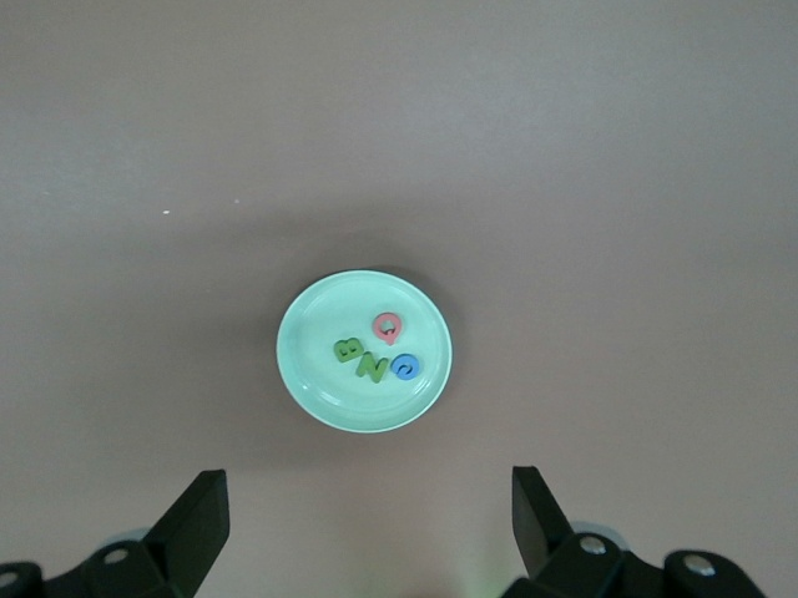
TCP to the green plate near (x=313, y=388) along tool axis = 408 mm
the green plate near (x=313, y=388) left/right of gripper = left
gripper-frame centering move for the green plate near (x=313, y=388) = 91 mm to the left, then 92 mm down
